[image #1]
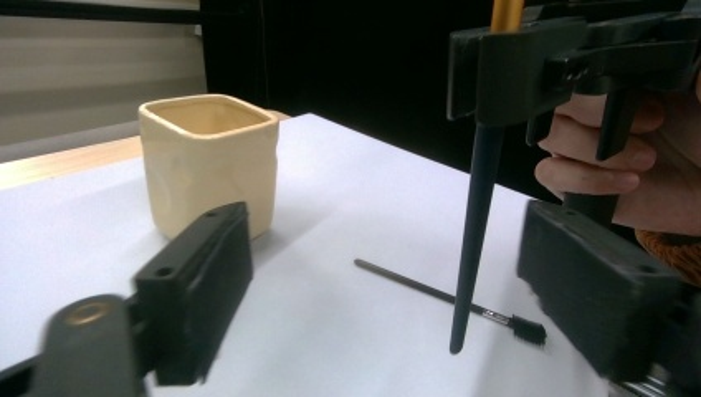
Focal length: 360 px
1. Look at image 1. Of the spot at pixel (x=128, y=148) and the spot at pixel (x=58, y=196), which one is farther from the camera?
The spot at pixel (x=128, y=148) sits farther back.
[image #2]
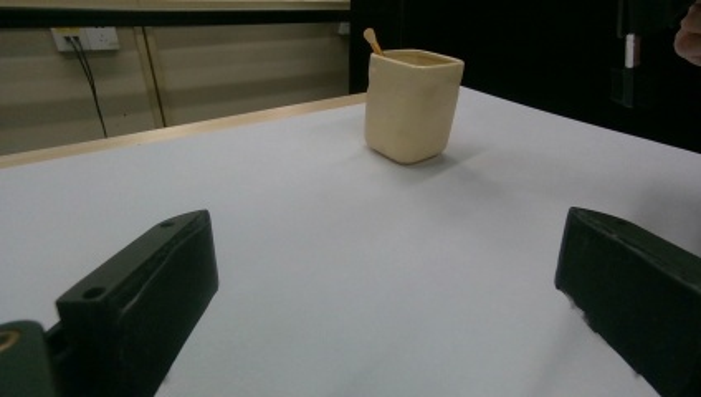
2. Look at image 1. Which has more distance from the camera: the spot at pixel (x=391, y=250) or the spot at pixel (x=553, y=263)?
The spot at pixel (x=391, y=250).
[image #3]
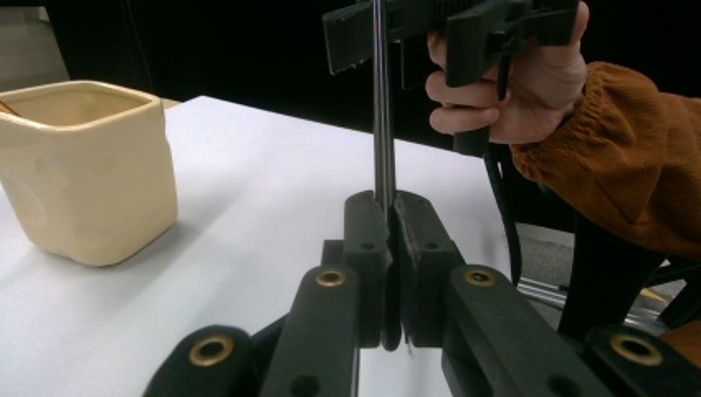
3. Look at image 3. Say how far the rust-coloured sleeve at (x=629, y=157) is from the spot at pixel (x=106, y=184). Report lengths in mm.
Roughly 375 mm in a straight line.
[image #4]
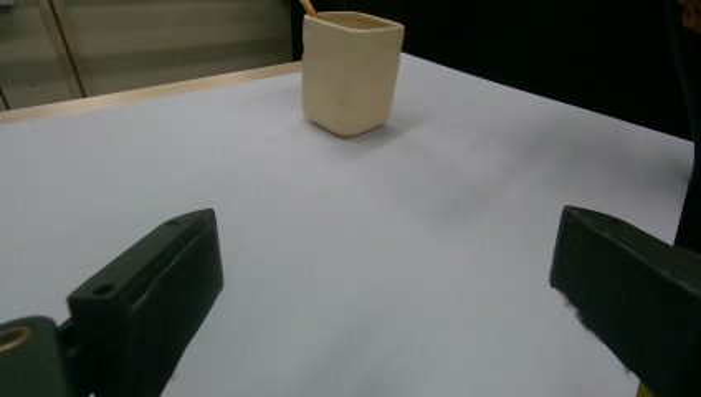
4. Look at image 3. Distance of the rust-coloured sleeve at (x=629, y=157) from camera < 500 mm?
yep
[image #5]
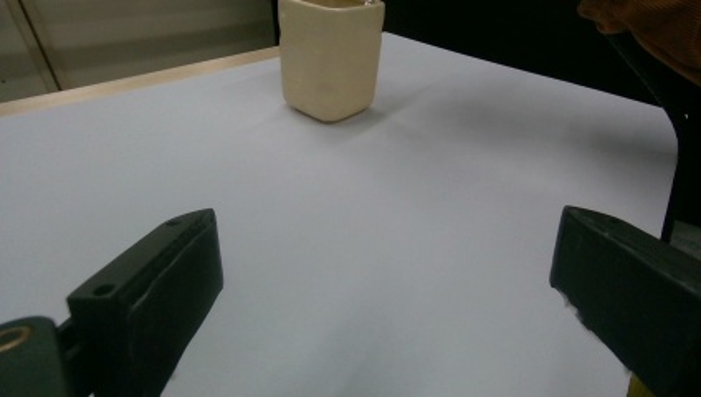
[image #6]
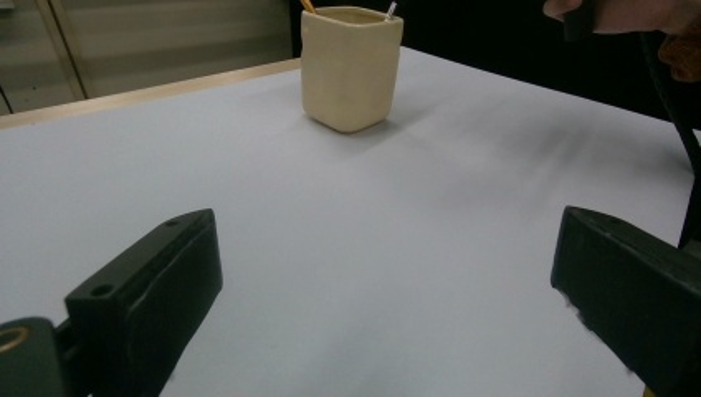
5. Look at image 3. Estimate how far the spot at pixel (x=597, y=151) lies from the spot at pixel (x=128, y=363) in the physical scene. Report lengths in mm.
Close to 356 mm.
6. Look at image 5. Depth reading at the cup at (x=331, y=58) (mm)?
I'd estimate 330 mm.
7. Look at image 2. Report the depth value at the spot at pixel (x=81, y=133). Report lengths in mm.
Maybe 1250 mm.
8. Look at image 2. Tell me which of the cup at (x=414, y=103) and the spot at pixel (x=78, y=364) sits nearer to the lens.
The spot at pixel (x=78, y=364).
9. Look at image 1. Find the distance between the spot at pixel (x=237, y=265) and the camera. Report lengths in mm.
It's about 87 mm away.
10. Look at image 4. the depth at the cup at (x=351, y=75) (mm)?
About 344 mm.
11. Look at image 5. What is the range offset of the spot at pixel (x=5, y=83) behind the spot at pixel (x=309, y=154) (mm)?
Around 788 mm, I think.
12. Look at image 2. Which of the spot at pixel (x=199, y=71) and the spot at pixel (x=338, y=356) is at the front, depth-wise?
The closer one is the spot at pixel (x=338, y=356).
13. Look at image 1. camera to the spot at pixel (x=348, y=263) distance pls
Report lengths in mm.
That's 320 mm.
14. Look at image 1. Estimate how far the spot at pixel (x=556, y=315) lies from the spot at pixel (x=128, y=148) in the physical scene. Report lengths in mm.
They're about 531 mm apart.
